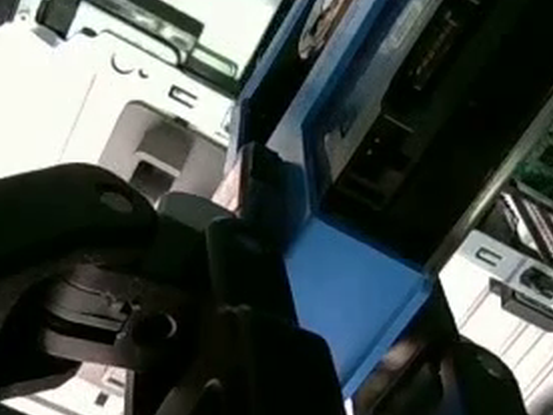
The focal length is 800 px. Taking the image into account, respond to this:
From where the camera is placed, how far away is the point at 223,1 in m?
0.321

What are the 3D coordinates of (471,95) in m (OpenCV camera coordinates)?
(0.031, -0.018, 0.129)

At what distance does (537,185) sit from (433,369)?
393 millimetres

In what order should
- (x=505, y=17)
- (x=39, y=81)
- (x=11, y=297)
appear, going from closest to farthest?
(x=11, y=297) < (x=505, y=17) < (x=39, y=81)

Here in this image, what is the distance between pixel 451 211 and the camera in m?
0.134

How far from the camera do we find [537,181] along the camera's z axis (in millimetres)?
496

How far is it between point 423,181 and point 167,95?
0.204 m

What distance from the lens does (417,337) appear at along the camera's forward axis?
5.40 inches

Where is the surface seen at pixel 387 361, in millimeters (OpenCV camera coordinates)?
(20, 27, 139)

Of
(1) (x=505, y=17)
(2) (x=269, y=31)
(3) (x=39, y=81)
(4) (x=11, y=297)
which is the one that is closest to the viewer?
(4) (x=11, y=297)

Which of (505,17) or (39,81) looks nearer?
(505,17)

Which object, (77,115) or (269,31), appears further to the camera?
(77,115)

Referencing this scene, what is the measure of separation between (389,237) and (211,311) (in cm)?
4.4

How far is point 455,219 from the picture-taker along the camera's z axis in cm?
13.4

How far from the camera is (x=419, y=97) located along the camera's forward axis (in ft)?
0.434

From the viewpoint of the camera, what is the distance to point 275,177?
0.154 meters

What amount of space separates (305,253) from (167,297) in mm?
31

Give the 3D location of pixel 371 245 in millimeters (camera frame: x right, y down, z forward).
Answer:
(16, 6, 132)

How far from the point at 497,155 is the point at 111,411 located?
53.3 centimetres

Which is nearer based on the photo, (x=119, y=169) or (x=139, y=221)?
(x=139, y=221)

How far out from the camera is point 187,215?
0.124 meters

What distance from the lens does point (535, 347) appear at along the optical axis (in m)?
0.567
